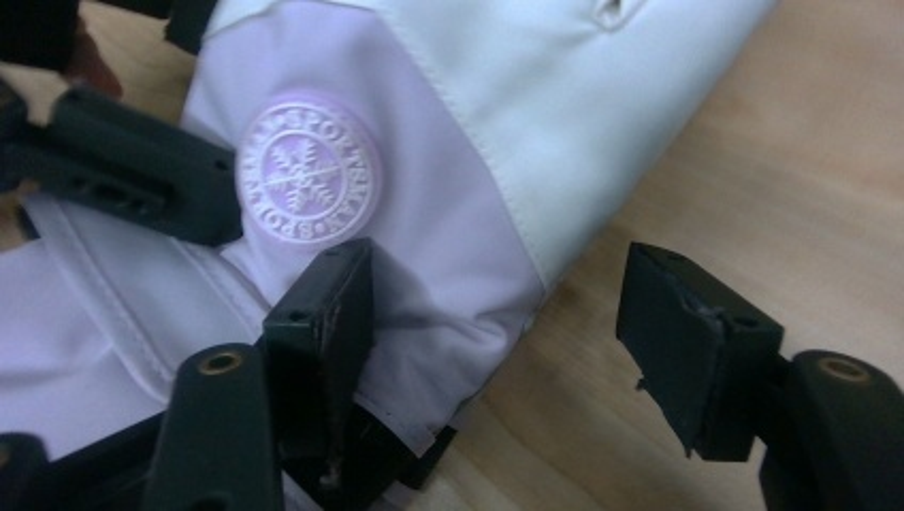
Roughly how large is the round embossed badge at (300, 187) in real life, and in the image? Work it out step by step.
Actual size ≈ 3.1 cm
Opposite edges: (276, 237), (341, 108)
Size in the image = √((341 − 276)² + (237 − 108)²) = 144 px
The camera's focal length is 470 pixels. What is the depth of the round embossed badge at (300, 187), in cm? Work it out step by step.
Distance = focal length × actual size ÷ size in the image = 470 × 3.1 ÷ 144 = 10.1 cm
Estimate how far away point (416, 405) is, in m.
0.095
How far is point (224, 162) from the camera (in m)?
0.109
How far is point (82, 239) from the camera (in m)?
0.114
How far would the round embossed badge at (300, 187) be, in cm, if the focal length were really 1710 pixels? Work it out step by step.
Distance = focal length × actual size ÷ size in the image = 1710 × 3.1 ÷ 144 = 36.8 cm
